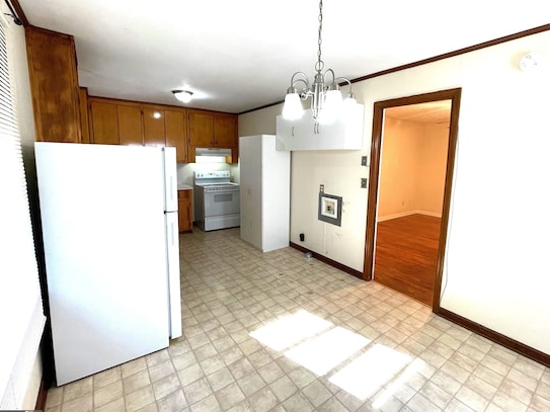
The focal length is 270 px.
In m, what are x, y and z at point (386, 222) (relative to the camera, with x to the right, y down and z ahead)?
(2.62, 0.36, 6.11)

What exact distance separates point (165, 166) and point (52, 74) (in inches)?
43.7

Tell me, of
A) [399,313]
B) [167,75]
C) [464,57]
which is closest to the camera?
[464,57]

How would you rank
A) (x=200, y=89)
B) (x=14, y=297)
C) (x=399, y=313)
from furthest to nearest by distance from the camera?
(x=200, y=89), (x=399, y=313), (x=14, y=297)

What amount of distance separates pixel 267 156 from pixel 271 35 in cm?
207

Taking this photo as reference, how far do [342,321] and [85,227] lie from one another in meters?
2.18

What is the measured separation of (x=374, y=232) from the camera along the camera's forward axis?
3.14m

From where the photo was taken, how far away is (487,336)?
2211mm

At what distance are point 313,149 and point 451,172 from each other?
5.20ft

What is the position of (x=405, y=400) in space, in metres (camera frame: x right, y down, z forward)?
(0.83, 1.22, 1.70)

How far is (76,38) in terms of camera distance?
7.34 feet

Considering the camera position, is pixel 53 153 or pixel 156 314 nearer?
pixel 53 153

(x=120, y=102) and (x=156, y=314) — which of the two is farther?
(x=120, y=102)

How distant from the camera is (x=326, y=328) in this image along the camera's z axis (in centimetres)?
241

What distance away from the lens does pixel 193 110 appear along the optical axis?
17.3 feet

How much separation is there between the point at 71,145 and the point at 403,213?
675 centimetres

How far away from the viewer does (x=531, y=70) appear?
5.75 feet

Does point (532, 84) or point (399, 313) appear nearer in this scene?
point (532, 84)

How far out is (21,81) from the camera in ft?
6.17

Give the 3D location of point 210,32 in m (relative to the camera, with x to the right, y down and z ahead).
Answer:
(-0.49, -1.34, 2.03)

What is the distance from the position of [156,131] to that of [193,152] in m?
0.76

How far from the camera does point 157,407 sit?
176cm

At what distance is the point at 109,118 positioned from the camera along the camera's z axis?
467cm
